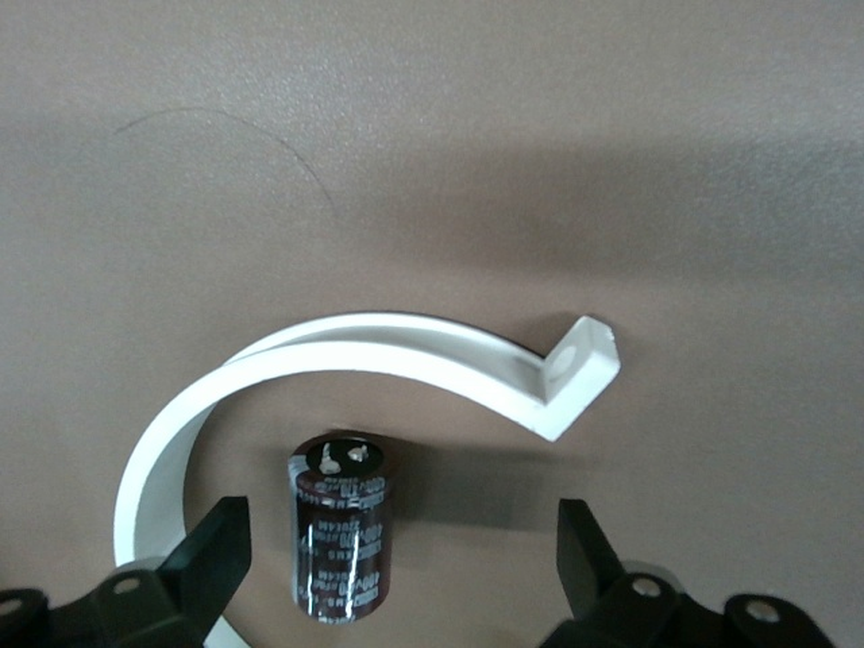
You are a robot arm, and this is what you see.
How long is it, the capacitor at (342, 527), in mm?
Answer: 53mm
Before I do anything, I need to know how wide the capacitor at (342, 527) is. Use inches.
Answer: 1.0in
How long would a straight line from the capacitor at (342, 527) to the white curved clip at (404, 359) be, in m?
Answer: 0.049m
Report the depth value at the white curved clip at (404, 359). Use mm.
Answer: 123mm
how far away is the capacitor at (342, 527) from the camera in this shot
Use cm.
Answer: 13.6cm
